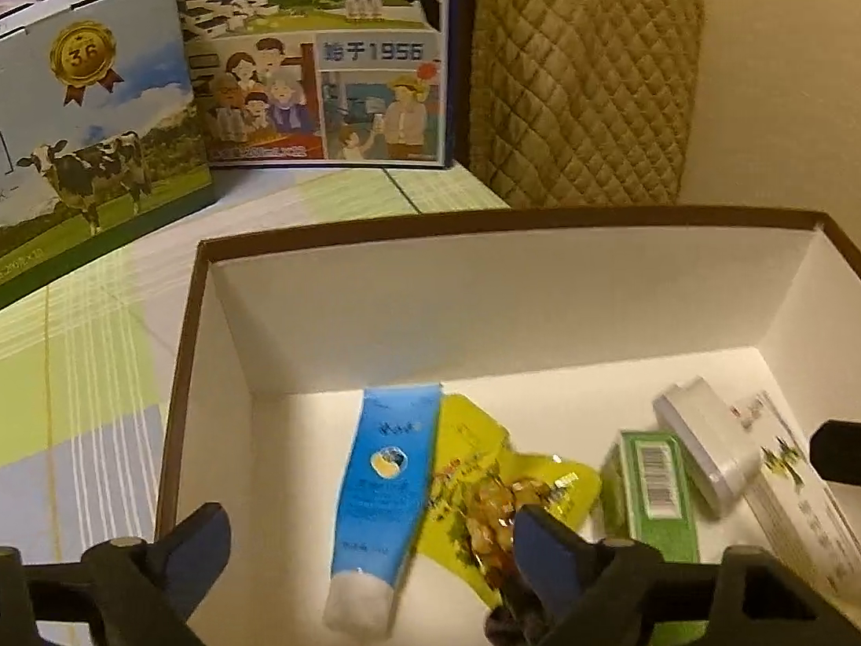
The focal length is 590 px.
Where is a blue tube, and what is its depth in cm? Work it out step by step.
Position in the image: (382, 501)
Edges: (339, 496), (421, 516)
Apparent span = √((421 − 339)² + (516 − 496)²) = 84 px
Actual span ≈ 4.1 cm
Distance = focal length × actual span / apparent span = 590 × 4.1 / 84 = 28.8 cm
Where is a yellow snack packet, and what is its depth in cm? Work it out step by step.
Position in the image: (482, 479)
Edges: (450, 571), (517, 452)
Apparent span = √((517 − 450)² + (571 − 452)²) = 137 px
Actual span ≈ 6.4 cm
Distance = focal length × actual span / apparent span = 590 × 6.4 / 137 = 27.6 cm
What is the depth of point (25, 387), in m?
0.347
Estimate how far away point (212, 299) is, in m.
0.255
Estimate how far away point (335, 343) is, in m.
0.303
